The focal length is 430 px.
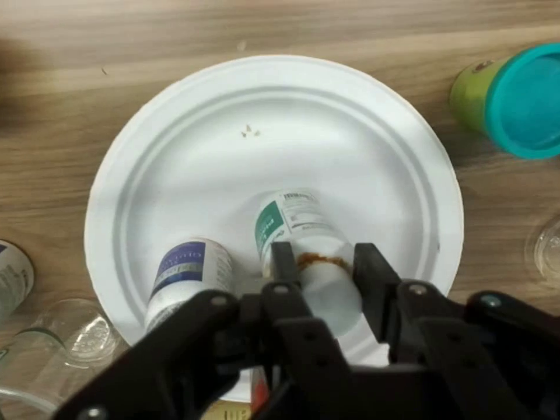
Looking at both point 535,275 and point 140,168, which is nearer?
point 140,168

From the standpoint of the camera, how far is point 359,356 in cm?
28.4

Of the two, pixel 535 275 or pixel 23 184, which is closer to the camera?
pixel 23 184

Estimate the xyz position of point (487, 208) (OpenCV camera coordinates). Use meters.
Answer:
(0.128, -0.001, 0.275)

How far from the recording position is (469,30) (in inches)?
9.42

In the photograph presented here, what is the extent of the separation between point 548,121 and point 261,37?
0.475 ft

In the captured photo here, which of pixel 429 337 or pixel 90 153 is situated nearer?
pixel 429 337

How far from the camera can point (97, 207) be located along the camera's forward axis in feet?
0.752

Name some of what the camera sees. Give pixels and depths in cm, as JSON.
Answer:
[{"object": "white plate", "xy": [281, 157], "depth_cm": 25.1}]

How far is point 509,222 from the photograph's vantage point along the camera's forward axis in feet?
0.916

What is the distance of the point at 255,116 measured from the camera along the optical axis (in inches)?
9.45

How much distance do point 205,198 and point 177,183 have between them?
0.74 inches

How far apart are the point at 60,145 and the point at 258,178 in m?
0.116

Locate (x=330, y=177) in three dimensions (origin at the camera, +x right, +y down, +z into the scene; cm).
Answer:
(3.0, -2.0, 25.8)

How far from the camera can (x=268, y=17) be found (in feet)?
0.744

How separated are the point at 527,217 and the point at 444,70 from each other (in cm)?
10.9

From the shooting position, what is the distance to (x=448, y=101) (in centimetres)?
25.1

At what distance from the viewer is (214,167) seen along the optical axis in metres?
0.249
